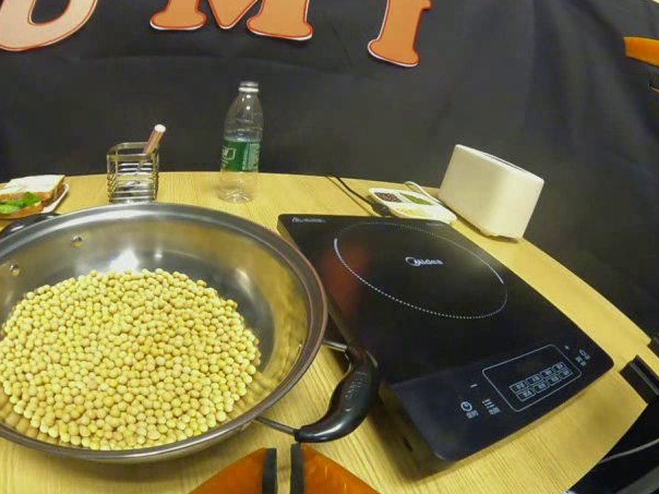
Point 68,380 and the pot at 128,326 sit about 3 inches from each other.
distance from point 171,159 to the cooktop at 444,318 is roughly 29 inches
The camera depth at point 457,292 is 13 inches.
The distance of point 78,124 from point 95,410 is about 30 inches.
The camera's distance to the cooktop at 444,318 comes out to 11 inches.
